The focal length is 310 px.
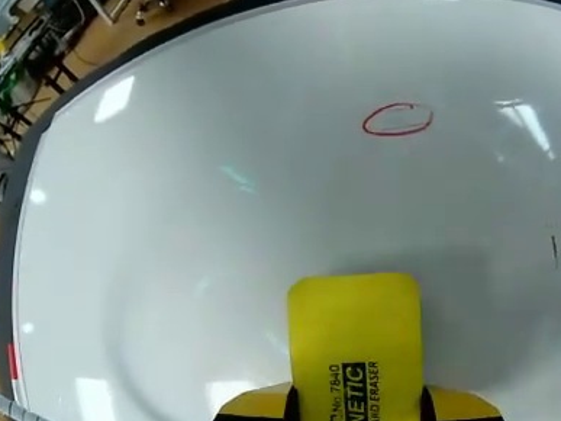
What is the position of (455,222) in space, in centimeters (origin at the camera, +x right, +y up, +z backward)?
(8.1, -0.4, -12.6)

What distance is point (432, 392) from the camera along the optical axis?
77mm

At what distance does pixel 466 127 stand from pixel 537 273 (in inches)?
3.44

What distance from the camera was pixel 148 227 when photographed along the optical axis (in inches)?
7.03

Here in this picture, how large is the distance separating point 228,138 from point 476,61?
0.545ft

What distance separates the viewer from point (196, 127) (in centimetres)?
19.5

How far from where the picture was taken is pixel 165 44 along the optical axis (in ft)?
0.848

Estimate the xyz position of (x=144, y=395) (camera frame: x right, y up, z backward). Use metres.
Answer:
(-0.088, -0.100, -0.144)

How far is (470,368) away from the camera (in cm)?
10.1

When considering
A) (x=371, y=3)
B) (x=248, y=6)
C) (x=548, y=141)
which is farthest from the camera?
(x=248, y=6)

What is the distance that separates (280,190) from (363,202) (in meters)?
0.043

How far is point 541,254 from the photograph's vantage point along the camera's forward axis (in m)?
0.106

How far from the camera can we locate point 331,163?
0.155 m

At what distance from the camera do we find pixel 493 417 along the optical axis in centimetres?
5.3

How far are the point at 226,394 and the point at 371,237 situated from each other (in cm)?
10.5

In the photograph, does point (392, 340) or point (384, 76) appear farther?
point (384, 76)
